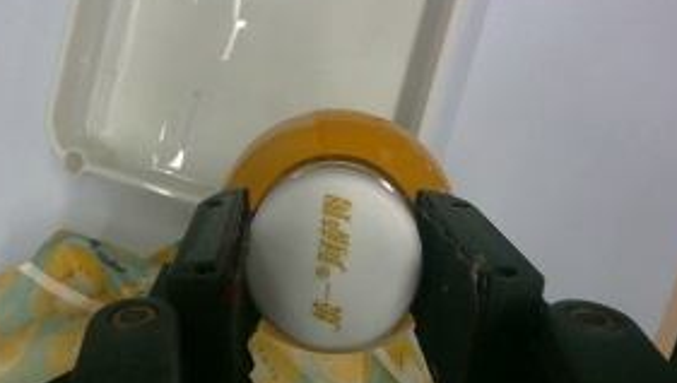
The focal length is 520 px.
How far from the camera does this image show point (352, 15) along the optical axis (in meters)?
0.309

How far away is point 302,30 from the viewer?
310mm

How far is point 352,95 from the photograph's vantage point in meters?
0.310

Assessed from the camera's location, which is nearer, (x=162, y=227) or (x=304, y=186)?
(x=304, y=186)

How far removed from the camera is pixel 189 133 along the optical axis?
314 millimetres

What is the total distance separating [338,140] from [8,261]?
0.313 metres

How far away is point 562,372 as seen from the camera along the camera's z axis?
0.065 m

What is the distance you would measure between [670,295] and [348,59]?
0.741 feet

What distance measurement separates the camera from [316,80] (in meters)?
0.310

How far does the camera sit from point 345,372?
0.245 m

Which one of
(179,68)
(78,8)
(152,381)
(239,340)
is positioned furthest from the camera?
(179,68)

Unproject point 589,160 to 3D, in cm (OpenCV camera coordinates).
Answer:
(13.9, -1.7, 30.8)

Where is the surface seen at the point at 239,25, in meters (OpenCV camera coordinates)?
(-0.059, -0.099, 0.311)

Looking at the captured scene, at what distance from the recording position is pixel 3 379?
0.758 feet

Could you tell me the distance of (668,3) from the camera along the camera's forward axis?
304mm

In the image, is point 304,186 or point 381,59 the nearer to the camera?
point 304,186

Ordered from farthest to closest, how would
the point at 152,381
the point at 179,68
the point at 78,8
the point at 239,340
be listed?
the point at 179,68
the point at 78,8
the point at 239,340
the point at 152,381

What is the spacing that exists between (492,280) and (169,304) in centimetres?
4.6

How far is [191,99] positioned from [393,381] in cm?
20.0

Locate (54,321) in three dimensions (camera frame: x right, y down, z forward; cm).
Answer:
(-14.1, 6.4, 24.3)

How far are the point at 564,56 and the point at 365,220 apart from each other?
10.20 inches

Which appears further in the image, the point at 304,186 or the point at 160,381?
the point at 304,186

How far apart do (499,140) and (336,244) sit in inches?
9.44
